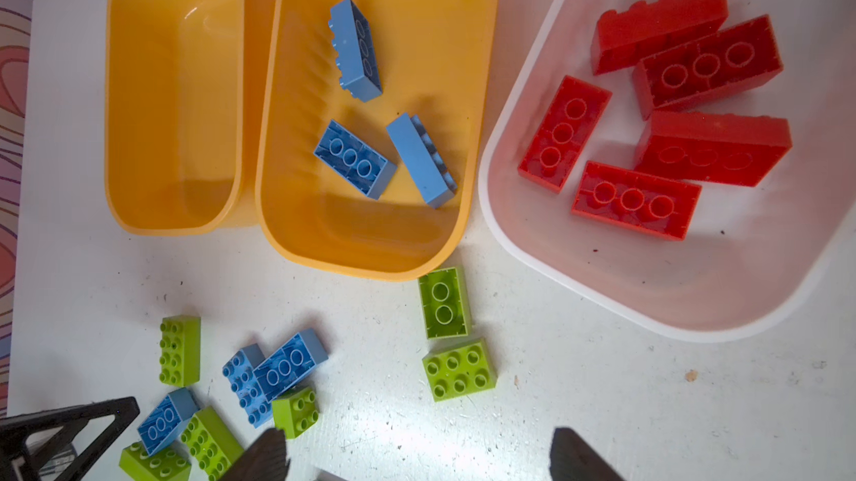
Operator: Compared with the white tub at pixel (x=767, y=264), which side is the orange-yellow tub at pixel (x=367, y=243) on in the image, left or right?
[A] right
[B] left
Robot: [B] left
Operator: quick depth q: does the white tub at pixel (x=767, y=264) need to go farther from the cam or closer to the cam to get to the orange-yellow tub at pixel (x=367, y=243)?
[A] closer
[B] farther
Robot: [B] farther
